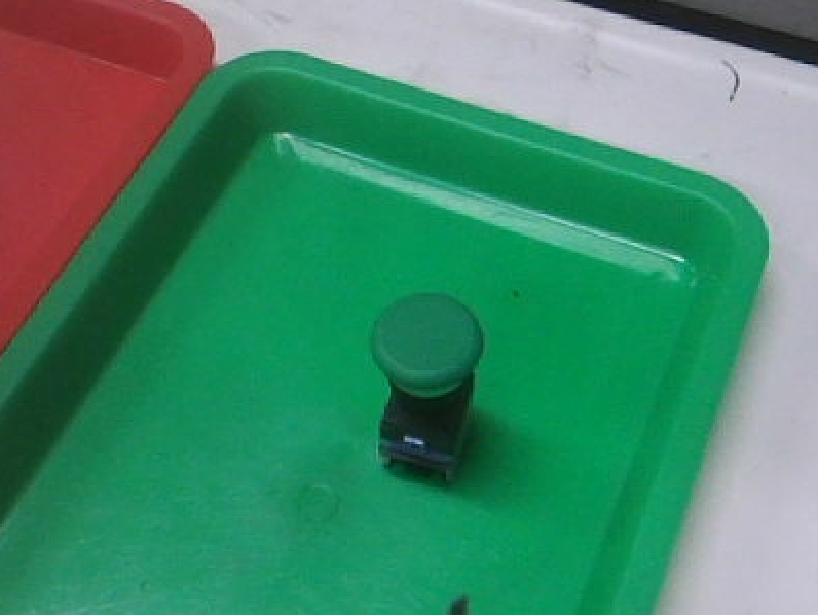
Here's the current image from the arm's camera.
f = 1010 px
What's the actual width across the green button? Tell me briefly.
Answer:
3.6 centimeters, roughly.
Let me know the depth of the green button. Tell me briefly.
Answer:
33.6 centimeters from the camera.
